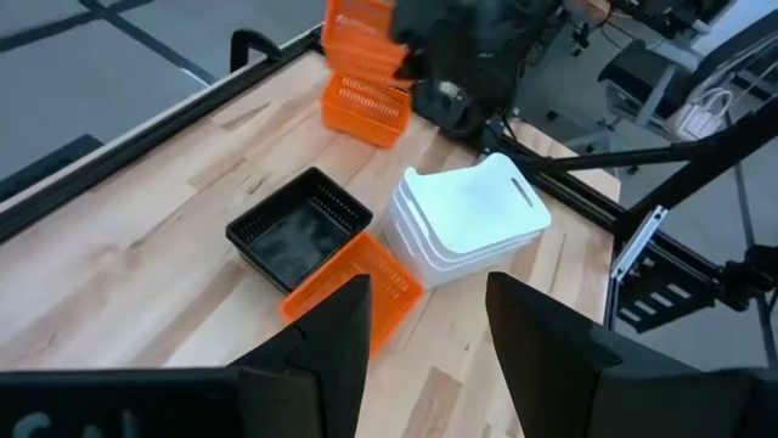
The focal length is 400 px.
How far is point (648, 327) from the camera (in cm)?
91.7
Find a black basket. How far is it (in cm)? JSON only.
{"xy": [289, 232], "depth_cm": 55.2}
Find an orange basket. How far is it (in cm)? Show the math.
Location: (366, 108)
Edges: (321, 98), (406, 123)
Size in pixels = sqrt((406 - 321)^2 + (123 - 98)^2) = 89 px
True size ≈ 15.8 cm
Depth = focal length * true size / size in pixels = 400 * 15.8 / 89 = 71.0 cm
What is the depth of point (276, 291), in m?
0.503
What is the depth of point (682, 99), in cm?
210.2
